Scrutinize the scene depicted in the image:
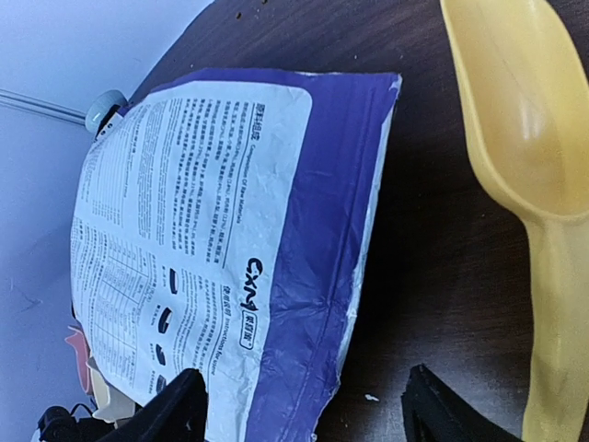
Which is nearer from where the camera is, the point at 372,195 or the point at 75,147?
the point at 372,195

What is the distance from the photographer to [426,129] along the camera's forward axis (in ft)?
0.519

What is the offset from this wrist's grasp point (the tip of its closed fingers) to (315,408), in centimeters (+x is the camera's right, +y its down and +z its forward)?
(0.6, 3.9, 4.3)

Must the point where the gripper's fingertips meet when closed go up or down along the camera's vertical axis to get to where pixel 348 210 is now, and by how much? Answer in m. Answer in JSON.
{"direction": "up", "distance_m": 0.058}

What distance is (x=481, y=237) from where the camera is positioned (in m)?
0.131

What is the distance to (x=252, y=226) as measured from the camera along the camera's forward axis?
6.13 inches

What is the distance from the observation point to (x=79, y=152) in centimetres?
72.3

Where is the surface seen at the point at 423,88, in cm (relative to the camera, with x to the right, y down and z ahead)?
(7.3, -7.6, 16.2)

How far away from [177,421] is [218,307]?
0.320ft

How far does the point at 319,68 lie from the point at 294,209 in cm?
13.7

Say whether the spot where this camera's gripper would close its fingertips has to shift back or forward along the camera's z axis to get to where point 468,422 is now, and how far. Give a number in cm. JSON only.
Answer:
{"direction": "back", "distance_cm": 3.6}

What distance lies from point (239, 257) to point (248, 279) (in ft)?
0.041

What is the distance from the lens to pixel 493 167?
9.1cm

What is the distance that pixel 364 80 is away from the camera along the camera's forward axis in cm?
13.5

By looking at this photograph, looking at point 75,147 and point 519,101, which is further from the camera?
point 75,147

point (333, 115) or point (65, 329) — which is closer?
point (333, 115)

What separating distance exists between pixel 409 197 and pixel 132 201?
0.580 ft

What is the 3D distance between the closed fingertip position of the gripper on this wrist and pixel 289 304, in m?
0.055

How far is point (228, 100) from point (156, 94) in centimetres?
6.8

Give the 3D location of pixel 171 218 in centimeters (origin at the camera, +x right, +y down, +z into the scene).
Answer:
(-7.6, 0.0, 17.6)

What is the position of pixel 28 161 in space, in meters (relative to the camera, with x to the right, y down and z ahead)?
(-0.720, -0.153, 0.604)

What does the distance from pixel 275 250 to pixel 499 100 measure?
0.385ft

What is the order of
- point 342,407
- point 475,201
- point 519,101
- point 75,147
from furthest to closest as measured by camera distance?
point 75,147 > point 342,407 > point 475,201 > point 519,101

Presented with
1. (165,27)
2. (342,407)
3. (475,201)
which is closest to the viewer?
(475,201)

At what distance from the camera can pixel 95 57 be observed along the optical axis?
523mm

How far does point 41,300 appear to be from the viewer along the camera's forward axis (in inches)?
22.60

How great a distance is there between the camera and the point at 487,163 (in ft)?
0.301
